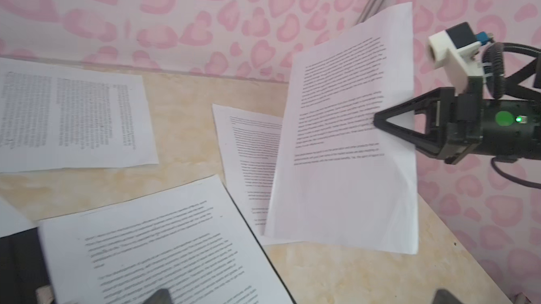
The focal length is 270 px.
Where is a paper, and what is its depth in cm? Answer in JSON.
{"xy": [13, 115], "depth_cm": 35.1}
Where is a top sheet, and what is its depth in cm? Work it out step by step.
Location: (343, 198)
Edges: (340, 244), (367, 20)
Apparent size = √((367 - 340)² + (244 - 20)²) = 226 px
True size ≈ 29.7 cm
Distance from the camera = focal length × true size / apparent size = 270 × 29.7 / 226 = 35.5 cm
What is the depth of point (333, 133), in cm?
37.5
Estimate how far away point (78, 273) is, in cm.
26.8
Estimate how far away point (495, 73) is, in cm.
28.3
